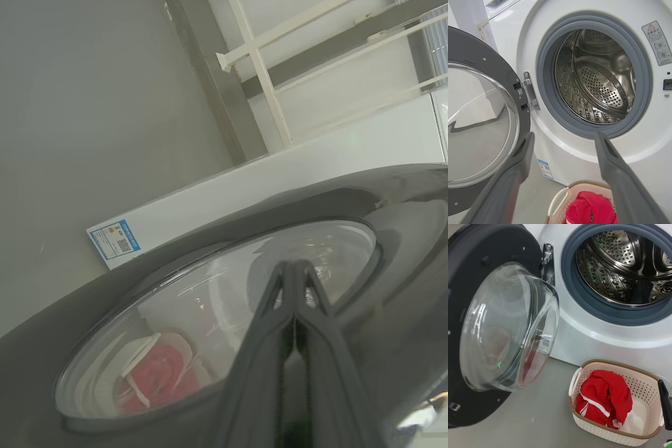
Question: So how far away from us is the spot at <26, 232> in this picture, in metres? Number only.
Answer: 0.642

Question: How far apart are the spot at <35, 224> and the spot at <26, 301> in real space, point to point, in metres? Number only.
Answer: 0.140

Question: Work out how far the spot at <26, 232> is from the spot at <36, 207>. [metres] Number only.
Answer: 0.050

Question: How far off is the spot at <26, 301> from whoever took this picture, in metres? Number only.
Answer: 0.617

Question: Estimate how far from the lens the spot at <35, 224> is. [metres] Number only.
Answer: 0.649

